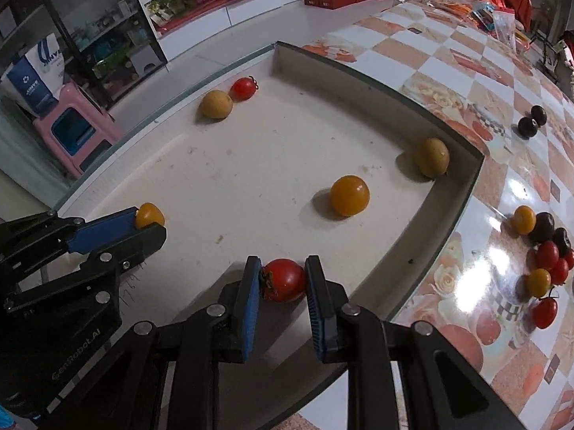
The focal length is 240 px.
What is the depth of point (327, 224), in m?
0.143
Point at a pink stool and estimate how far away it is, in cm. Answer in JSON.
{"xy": [77, 143], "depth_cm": 94.1}
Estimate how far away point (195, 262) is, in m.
0.139
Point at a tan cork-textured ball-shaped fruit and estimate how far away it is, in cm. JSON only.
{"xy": [216, 105], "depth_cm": 18.3}
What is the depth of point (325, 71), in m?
0.186
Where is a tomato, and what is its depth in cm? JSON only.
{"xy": [284, 276], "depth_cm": 10.9}
